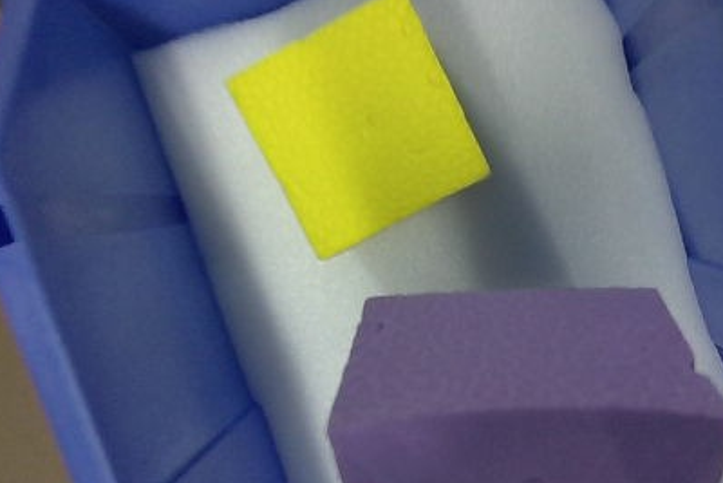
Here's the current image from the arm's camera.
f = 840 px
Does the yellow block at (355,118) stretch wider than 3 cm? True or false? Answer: true
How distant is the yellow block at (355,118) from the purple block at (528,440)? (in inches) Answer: 5.9 in
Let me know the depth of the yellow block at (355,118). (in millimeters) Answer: 247 mm
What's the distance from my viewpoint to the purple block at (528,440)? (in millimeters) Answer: 115 mm
